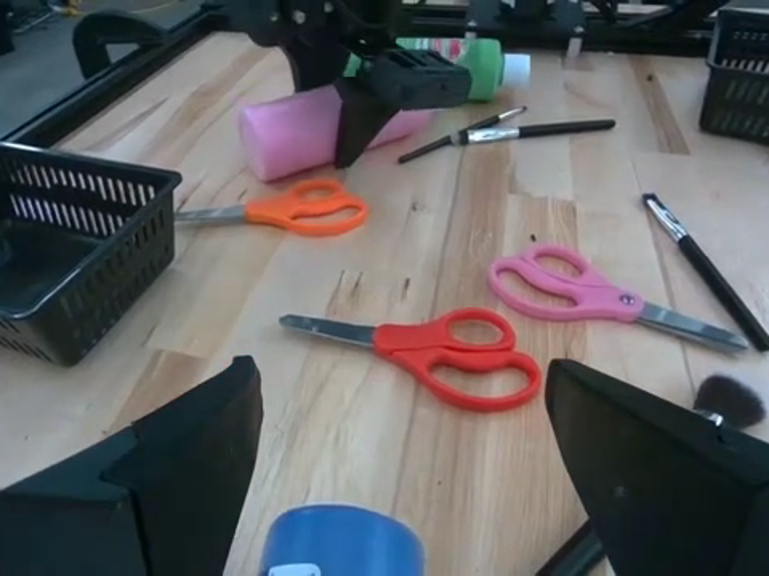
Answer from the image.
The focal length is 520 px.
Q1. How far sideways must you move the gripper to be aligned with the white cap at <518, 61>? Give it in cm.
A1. right by 11.2 centimetres

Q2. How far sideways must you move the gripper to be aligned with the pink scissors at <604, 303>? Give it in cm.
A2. right by 11.1 centimetres

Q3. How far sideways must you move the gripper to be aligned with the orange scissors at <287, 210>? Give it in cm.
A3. left by 6.1 centimetres

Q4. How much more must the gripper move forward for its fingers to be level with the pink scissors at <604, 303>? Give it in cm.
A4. 15.1 centimetres

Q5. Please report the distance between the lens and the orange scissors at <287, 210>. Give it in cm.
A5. 33.0 centimetres

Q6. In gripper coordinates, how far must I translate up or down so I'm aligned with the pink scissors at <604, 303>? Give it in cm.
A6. down by 4.0 centimetres

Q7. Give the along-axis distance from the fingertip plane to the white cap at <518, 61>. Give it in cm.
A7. 36.5 centimetres

